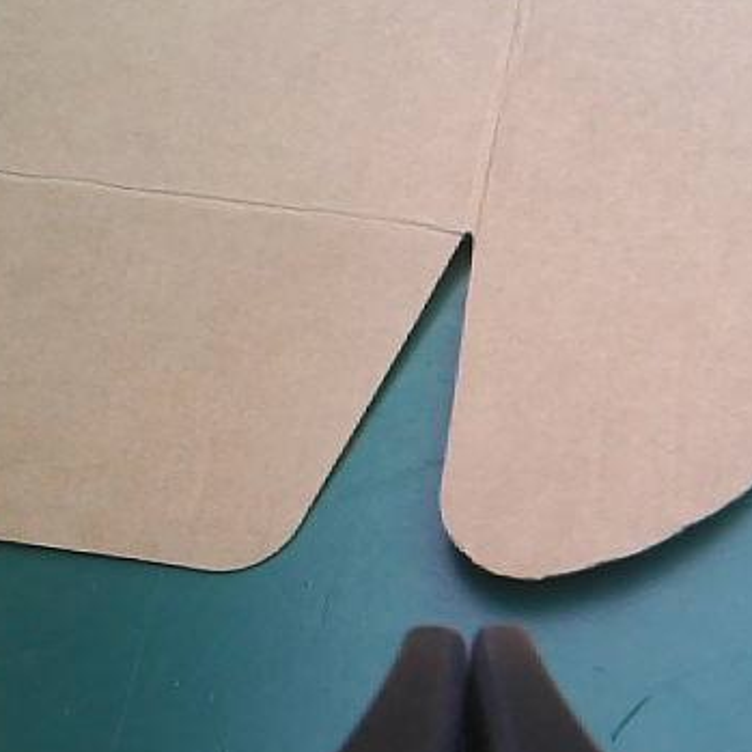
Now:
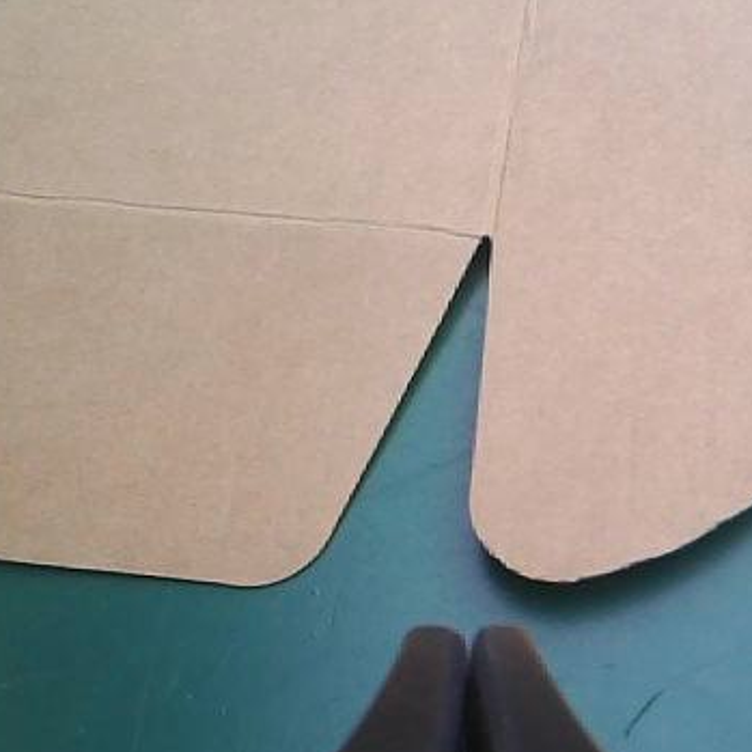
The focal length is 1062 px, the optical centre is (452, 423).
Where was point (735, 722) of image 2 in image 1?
[720, 730]
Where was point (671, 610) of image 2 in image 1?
[660, 617]
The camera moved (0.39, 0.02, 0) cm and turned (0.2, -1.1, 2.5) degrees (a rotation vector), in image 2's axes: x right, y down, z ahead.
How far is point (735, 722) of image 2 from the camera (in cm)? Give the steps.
Match in image 1: (720, 730)
Lens distortion: small
With the camera's turn undone = (720, 730) rotated by (-0.2, 1.1, -2.5) degrees = (755, 723)
Disparity in x = 755 - 735 = 20 px
Pixels from centre = 755 - 452 = 303 px
Depth = (focal length * move right - pixels from centre * move ahead) / disparity = (1062 * 0.39 - 303 * 0) / 20 = (414.18 - 0) / 20 = 414.18 / 20 = 20.7 cm
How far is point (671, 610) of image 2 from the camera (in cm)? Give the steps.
Match in image 1: (660, 617)
Lens distortion: small
With the camera's turn undone = (660, 617) rotated by (-0.2, 1.1, -2.5) degrees = (690, 612)
Disparity in x = 690 - 671 = 19 px
Pixels from centre = 690 - 452 = 238 px
Depth = (focal length * move right - pixels from centre * move ahead) / disparity = (1062 * 0.39 - 238 * 0) / 19 = (414.18 - 0) / 19 = 414.18 / 19 = 21.8 cm
